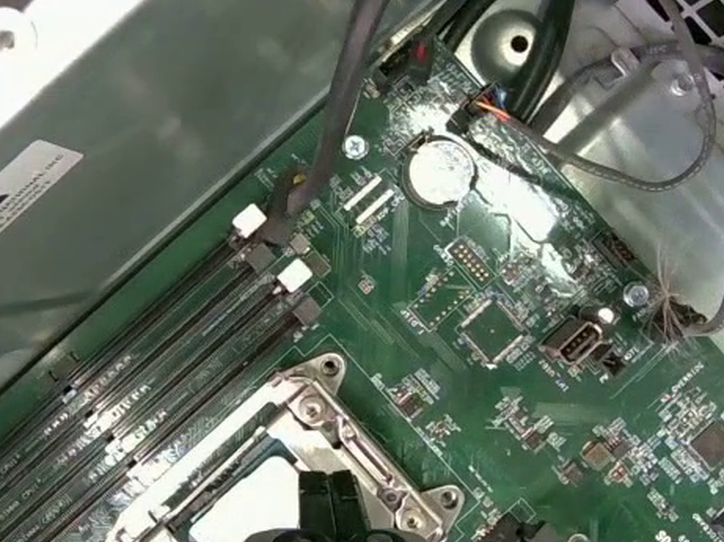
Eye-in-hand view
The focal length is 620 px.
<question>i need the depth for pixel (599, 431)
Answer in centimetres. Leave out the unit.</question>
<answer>20.4</answer>
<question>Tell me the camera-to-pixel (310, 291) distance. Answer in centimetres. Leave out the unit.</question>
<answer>19.4</answer>
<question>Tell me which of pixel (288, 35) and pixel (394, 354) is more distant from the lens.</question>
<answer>pixel (394, 354)</answer>
